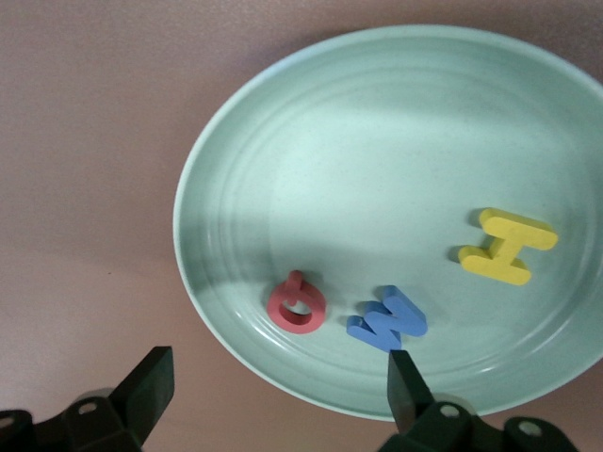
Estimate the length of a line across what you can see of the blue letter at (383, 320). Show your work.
True span ~ 2.9 cm
Endpoints: (367, 302), (401, 341)
Span in pixels = sqrt((401 - 367)**2 + (341 - 302)**2) = 52 px
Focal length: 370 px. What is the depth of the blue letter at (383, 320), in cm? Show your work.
Depth = focal length * true span / span in pixels = 370 * 2.9 / 52 = 20.6 cm
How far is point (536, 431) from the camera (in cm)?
9.4
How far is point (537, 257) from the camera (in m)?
0.17
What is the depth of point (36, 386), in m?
0.32
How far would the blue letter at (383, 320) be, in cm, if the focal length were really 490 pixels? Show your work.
Depth = focal length * true span / span in pixels = 490 * 2.9 / 52 = 27.3 cm
